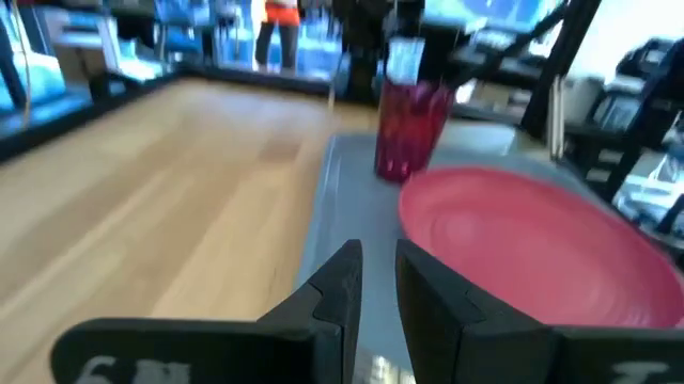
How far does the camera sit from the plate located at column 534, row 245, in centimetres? 35.3 centimetres
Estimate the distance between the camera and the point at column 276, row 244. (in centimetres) 32.3 centimetres
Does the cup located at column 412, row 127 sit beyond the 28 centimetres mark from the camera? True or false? true
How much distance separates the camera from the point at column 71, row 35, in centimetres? 255.2 centimetres
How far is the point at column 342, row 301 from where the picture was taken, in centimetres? 6.6 centimetres
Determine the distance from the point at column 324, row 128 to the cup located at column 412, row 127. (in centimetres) 21.7 centimetres
